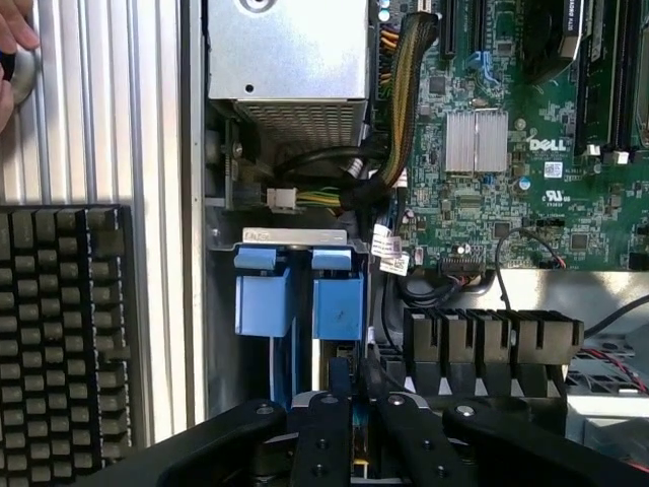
> Looking at this photo, what's the depth of the keyboard near [61, 336]? (in cm)
approx. 31.2 centimetres
> Now find how far the keyboard near [61, 336] is from pixel [160, 105]. (in cm)
approx. 20.3 centimetres
> From where this photo was taken, how far away is pixel [508, 221]? (in cm)
approx. 30.1 centimetres
